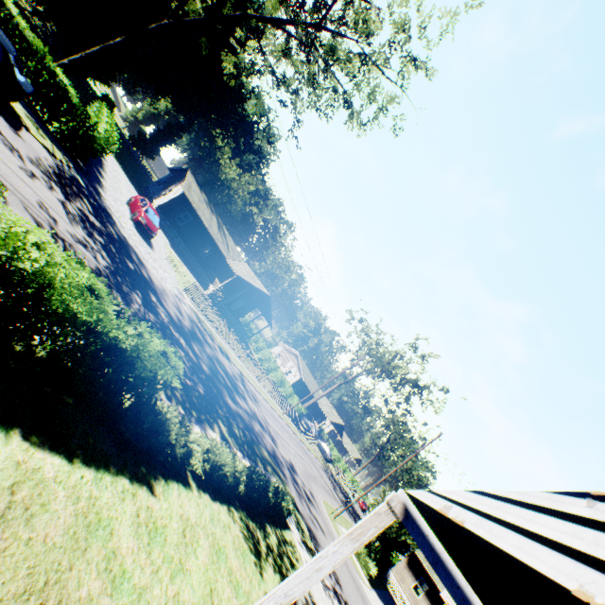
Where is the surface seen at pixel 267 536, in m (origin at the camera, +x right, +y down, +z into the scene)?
(-1.27, 8.41, 10.87)

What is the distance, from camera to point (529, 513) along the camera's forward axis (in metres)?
1.81

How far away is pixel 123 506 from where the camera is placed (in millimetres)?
5645

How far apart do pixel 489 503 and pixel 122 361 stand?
6062mm

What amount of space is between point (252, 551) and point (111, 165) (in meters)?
32.2

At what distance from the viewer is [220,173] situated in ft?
222

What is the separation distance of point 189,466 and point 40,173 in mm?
11932

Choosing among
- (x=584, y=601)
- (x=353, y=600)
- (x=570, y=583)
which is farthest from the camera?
(x=353, y=600)

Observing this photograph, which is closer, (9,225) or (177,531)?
(9,225)

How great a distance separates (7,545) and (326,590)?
14.3m

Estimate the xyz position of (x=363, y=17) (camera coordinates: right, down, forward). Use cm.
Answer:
(309, -1445, 1534)

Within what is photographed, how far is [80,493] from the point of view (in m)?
4.98

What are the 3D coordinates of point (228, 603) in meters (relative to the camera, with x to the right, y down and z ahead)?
(-1.66, 6.72, 6.75)

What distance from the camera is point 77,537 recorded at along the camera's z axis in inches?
177

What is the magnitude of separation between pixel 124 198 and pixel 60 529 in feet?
85.0

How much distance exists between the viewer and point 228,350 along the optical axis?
87.6 feet

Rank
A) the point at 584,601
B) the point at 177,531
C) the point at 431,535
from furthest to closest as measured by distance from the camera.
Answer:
1. the point at 177,531
2. the point at 431,535
3. the point at 584,601

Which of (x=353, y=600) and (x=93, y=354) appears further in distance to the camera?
(x=353, y=600)

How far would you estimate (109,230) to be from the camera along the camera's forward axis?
50.0 ft

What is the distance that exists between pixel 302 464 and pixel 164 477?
22763mm

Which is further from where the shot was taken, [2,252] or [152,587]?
[152,587]

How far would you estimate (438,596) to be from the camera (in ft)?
99.8

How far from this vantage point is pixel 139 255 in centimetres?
1775
